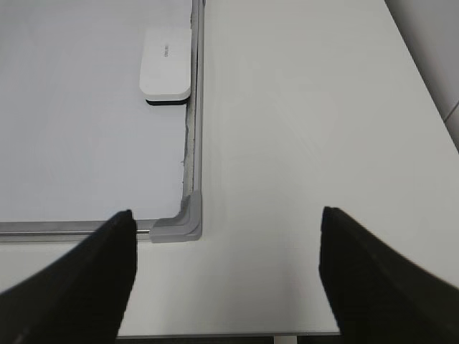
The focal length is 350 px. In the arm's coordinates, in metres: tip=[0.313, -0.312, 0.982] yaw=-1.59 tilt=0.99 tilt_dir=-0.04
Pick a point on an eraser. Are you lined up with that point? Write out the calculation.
Eraser: pixel (166, 62)
Where the gripper would land if it went straight down: (215, 322)
Gap right in the picture: about -0.065 m
Gap up in the picture: about 0.304 m
Picture right, in the arm's axes = (cos(yaw), sin(yaw)) = (cos(-1.59), sin(-1.59)) = (-0.019, -1.000)
Picture up, in the arm's axes = (-sin(yaw), cos(yaw)) = (1.000, -0.019)
Move = gap right * picture right + gap up * picture up = -0.065 * (-0.019, -1.000) + 0.304 * (1.000, -0.019) = (0.305, 0.059) m
Goal = tip + move = (0.313, -0.312) + (0.305, 0.059) = (0.618, -0.253) m
Length of the move = sqrt(0.305^2 + 0.059^2) = 0.311 m
Lined up (within 0.02 m)? 0.311 >= 0.02, so no
